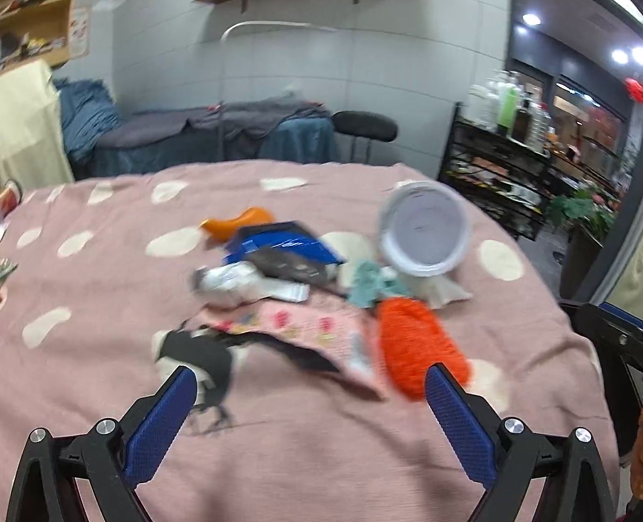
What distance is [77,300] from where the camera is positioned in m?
0.22

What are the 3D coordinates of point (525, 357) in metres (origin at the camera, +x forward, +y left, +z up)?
(0.179, -0.167, -0.074)

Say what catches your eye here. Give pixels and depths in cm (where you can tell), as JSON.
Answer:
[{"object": "tipped purple cup", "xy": [424, 230], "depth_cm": 27.4}, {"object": "covered bed", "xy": [217, 138], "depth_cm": 85.8}, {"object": "orange net bag", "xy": [419, 346]}, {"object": "pink dotted cloth", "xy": [310, 462], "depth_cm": 12.1}, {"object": "blue packet", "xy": [282, 247], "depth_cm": 21.4}, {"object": "stool", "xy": [364, 126], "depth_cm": 122.2}]

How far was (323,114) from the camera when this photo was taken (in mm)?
1174

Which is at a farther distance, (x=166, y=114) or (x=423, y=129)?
(x=166, y=114)

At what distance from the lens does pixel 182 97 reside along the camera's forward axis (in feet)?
5.33

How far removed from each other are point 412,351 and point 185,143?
3.502 feet

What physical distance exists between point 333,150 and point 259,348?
4.159 ft

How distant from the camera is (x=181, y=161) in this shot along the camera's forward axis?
97.7cm

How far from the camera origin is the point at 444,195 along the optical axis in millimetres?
249

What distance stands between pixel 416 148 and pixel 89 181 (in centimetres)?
132.4

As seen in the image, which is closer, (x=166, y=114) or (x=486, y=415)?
(x=486, y=415)

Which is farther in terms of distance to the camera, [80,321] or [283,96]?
[283,96]

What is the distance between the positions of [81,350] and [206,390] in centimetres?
12.2

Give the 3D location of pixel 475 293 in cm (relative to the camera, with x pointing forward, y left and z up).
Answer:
(27.2, -16.5, -3.1)

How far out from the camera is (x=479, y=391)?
0.17m

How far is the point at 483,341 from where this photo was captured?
0.22 metres

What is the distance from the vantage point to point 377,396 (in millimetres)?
159
